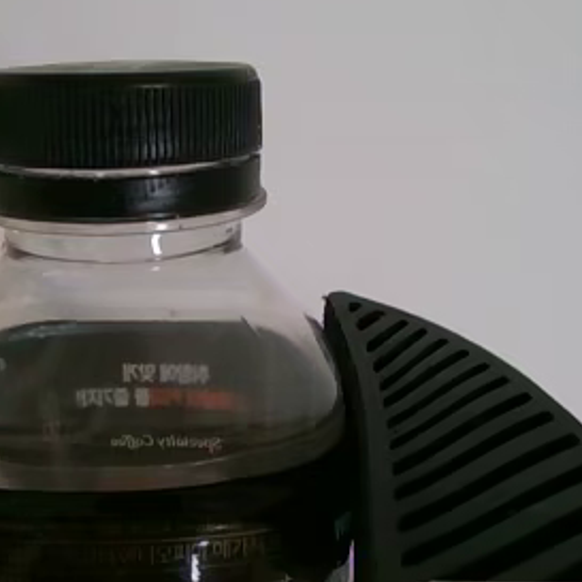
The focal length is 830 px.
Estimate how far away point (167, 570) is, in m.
0.089
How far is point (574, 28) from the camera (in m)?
0.557
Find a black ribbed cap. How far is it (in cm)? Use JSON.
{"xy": [139, 105], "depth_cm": 9.6}
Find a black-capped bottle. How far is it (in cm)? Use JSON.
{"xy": [124, 489], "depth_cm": 8.8}
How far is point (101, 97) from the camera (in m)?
0.096
